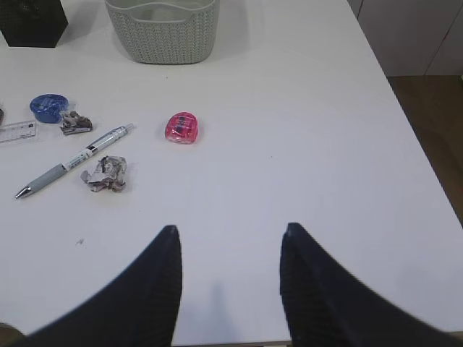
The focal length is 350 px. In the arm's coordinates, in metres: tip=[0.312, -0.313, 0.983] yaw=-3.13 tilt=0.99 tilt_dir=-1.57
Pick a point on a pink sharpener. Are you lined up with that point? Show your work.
Pink sharpener: pixel (182, 128)
Spot straight below the gripper: (220, 327)
Gap right in the picture ≈ -0.046 m
Gap up in the picture ≈ 0.221 m
Picture right, in the arm's axes = (cos(yaw), sin(yaw)) = (cos(-3.13), sin(-3.13)) = (-1.000, -0.012)
Picture up, in the arm's axes = (-sin(yaw), cos(yaw)) = (0.012, -1.000)
Move = gap right × picture right + gap up × picture up = -0.046 × (-1.000, -0.012) + 0.221 × (0.012, -1.000) = (0.049, -0.220) m
New position = tip + move = (0.312, -0.313) + (0.049, -0.220) = (0.361, -0.533) m
Distance to move = √(0.049² + (-0.220)²) = 0.225 m
Lined up (within 0.02 m)? 0.225 ≥ 0.02, so no
